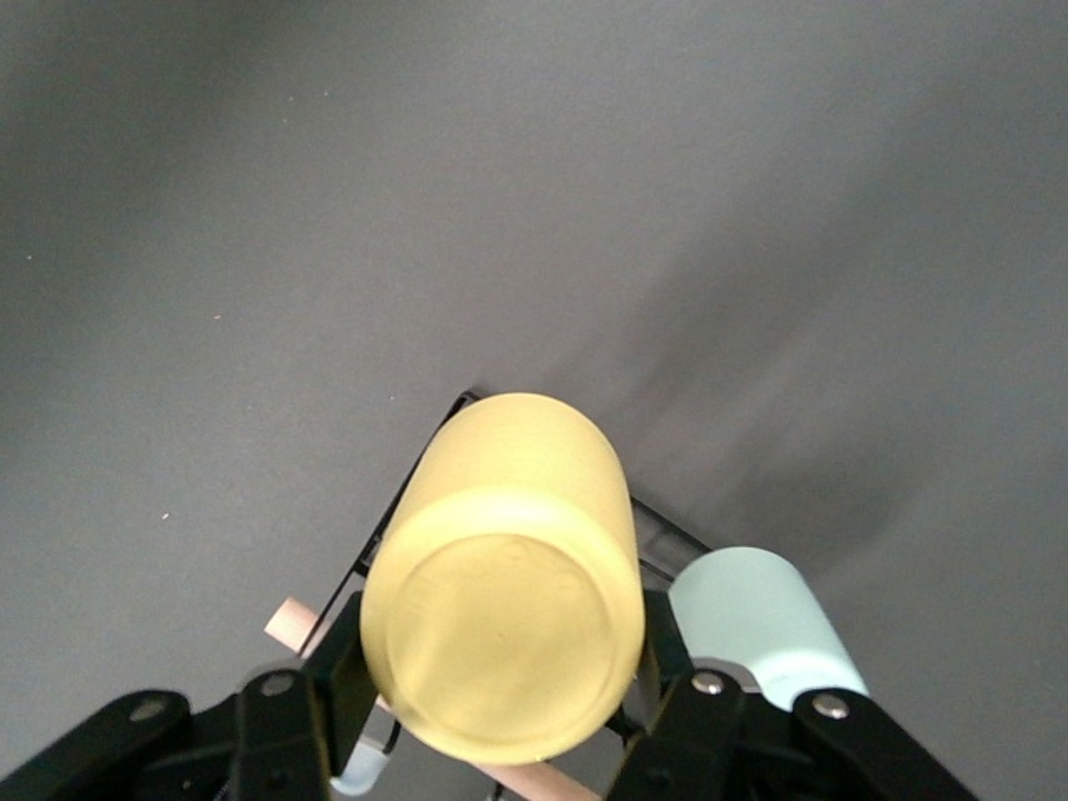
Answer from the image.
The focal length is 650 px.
Input: distance camera the green cup at x=770, y=624
[m]
Output: 0.259 m from the camera.
Input: What is the longest measurement of the yellow cup at x=499, y=568? [m]
Output: Looks like 0.094 m.
Input: What width must the gripper clear to close on the yellow cup at x=499, y=568? [m]
Output: Approximately 0.056 m.
Input: I need the actual distance from the green cup at x=770, y=624 to the yellow cup at x=499, y=568, not the on-screen one. [m]
Output: It's about 0.173 m.
Input: Tell me the distance from the viewpoint to the yellow cup at x=499, y=568. [m]
Output: It's 0.130 m away.
